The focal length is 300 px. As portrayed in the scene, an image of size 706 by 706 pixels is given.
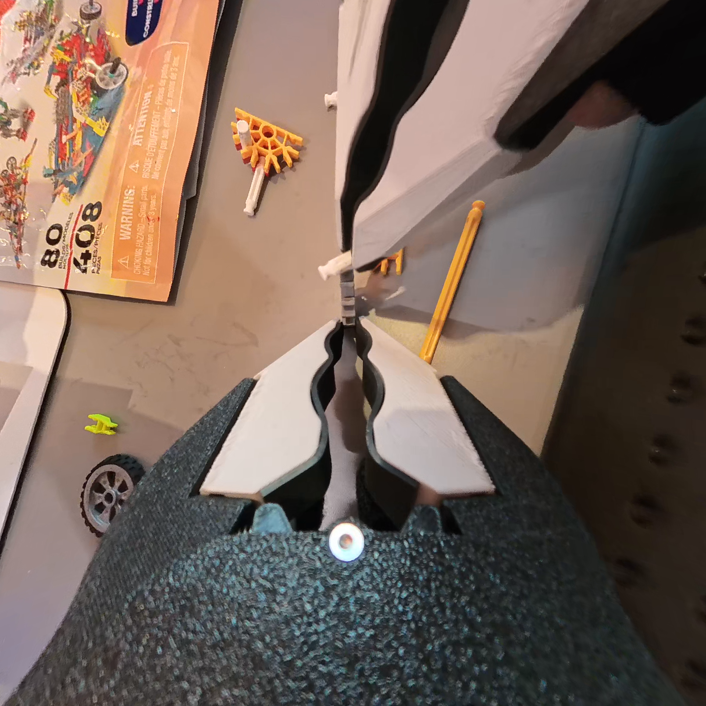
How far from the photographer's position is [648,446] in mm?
103

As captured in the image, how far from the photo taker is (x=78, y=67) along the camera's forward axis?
22.0 cm

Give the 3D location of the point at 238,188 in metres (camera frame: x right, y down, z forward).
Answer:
(-0.070, -0.101, 0.182)

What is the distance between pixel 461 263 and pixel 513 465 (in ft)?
0.33

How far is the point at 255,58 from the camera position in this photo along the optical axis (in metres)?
0.19

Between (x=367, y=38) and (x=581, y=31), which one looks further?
(x=367, y=38)

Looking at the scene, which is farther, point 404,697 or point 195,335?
point 195,335

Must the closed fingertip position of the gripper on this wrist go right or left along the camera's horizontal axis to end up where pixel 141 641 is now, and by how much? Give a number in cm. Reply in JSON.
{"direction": "left", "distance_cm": 2.9}

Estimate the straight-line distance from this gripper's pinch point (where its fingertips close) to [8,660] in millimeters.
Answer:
302

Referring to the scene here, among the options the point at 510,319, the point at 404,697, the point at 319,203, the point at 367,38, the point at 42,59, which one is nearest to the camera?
the point at 404,697

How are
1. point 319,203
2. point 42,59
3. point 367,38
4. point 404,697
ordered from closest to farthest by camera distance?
point 404,697, point 367,38, point 319,203, point 42,59

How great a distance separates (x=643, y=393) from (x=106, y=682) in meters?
0.15

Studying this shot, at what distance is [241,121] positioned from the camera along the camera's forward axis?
0.15 metres

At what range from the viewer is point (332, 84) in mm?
173

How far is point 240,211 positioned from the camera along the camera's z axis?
0.590 ft

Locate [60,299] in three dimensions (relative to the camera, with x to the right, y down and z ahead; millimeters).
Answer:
(-202, -37, 205)

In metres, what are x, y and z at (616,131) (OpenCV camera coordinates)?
(0.119, -0.100, 0.134)

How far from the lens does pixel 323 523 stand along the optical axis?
148 mm

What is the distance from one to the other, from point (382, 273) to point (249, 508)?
0.12 m

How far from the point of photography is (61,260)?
0.662 feet

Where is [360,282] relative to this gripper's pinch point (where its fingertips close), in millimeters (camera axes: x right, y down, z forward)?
(4, -21, 5)

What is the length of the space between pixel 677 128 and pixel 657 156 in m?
0.01

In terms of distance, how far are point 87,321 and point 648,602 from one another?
314 millimetres

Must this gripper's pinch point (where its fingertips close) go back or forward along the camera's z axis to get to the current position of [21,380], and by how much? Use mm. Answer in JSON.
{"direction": "forward", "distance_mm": 43}

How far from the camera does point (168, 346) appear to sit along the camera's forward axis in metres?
0.18

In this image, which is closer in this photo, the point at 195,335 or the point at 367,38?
the point at 367,38

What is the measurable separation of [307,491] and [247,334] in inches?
4.71
